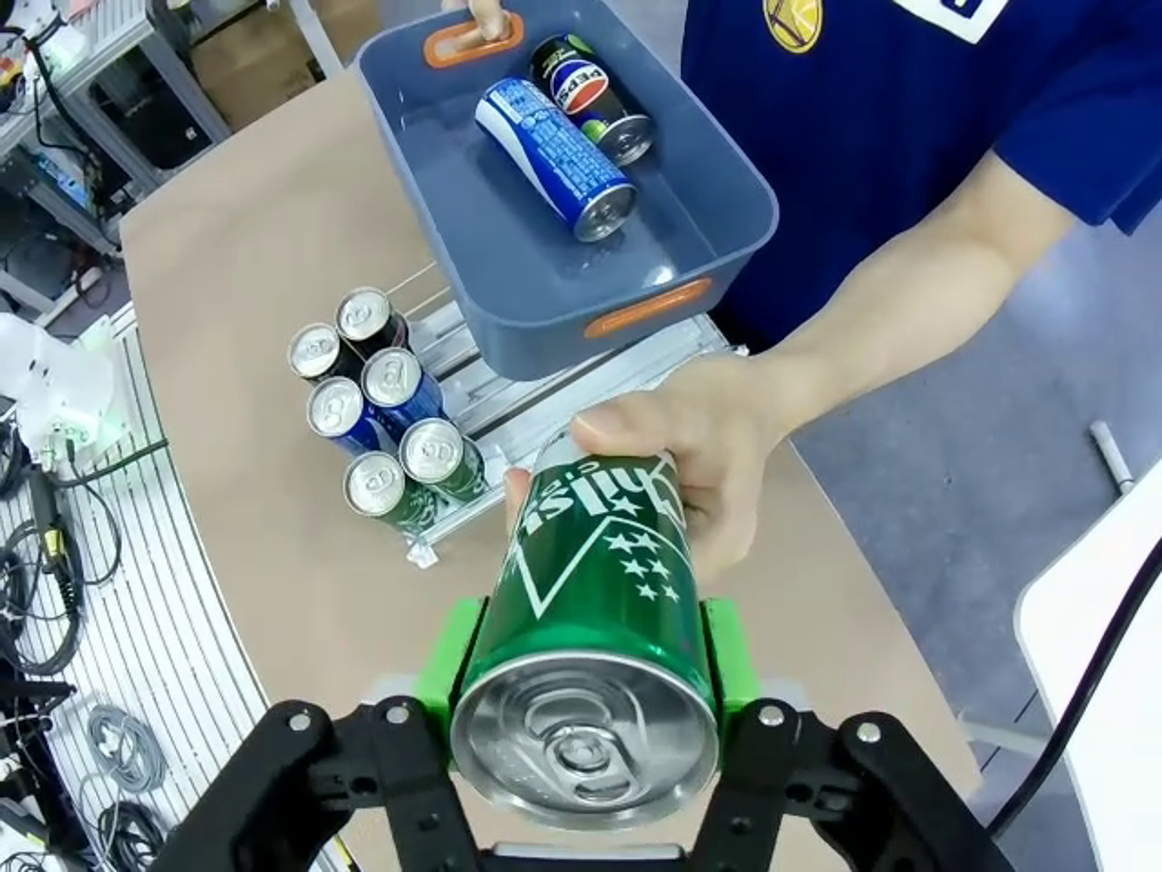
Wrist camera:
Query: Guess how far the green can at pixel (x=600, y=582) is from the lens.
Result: 11.7 centimeters
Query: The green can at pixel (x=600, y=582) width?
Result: 4.2 centimeters
